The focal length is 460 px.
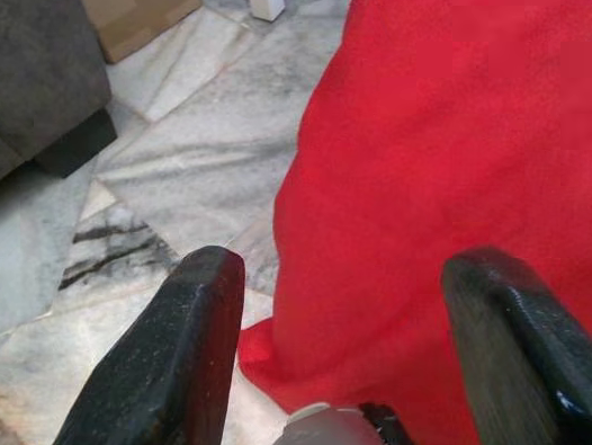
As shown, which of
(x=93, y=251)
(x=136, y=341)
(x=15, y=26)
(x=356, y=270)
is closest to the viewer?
(x=136, y=341)

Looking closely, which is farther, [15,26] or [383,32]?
[15,26]

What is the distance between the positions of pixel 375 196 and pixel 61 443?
26.8 cm

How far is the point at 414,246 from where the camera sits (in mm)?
294

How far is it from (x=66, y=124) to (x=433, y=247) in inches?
24.89

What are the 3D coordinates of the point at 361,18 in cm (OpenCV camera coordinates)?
(4.1, -12.7, 28.8)

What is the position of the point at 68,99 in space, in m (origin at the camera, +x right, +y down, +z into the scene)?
(-0.336, -0.181, 0.690)

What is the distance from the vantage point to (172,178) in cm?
75.5

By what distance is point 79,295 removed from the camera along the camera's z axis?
2.190ft

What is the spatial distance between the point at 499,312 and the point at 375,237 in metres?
0.245

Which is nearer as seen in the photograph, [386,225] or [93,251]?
[386,225]

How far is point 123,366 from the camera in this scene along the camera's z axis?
0.061 meters

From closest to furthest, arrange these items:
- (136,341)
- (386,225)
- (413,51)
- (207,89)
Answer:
(136,341)
(413,51)
(386,225)
(207,89)

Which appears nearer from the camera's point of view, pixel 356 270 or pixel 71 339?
pixel 356 270

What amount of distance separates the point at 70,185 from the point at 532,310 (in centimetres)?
82.7

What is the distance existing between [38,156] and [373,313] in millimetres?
625

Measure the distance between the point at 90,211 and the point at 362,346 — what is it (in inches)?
21.96

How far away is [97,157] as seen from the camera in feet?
2.633

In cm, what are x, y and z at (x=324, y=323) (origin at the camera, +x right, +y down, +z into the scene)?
(2.5, 8.7, 39.1)

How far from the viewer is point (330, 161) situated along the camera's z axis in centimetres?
33.1

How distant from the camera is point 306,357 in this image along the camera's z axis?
433 millimetres

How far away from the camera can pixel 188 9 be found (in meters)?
0.960

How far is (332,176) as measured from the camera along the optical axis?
33.2 cm
